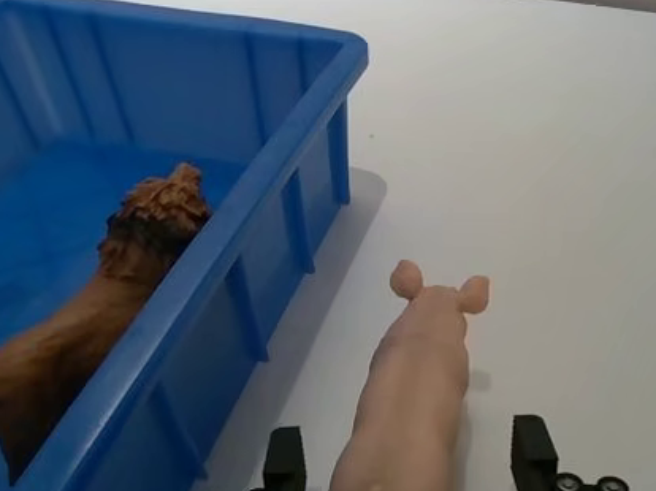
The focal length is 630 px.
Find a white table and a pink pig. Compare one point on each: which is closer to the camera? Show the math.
White table: pixel (648, 219), depth ≈ 28.7 cm
Pink pig: pixel (419, 395), depth ≈ 15.7 cm
Comparison: 15.7 < 28.7
Closer to the camera: pink pig
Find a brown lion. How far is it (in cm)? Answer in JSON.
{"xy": [91, 323], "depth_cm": 16.9}
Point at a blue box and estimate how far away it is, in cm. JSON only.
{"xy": [284, 182], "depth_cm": 19.5}
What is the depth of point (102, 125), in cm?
31.1
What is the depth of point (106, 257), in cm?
17.7
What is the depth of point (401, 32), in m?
0.42
